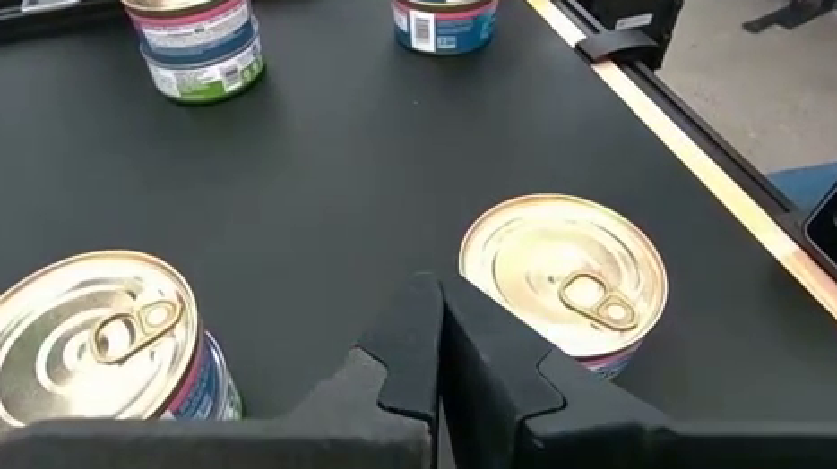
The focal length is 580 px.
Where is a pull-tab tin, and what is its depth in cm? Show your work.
Pixel: (565, 274)
Edge pixels: (492, 209), (653, 328)
Apparent size = √((653 - 492)² + (328 - 209)²) = 200 px
Actual size ≈ 8.5 cm
Distance = focal length × actual size / apparent size = 580 × 8.5 / 200 = 24.6 cm
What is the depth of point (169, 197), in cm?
35.6
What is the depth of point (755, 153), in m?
1.551
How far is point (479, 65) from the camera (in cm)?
43.3
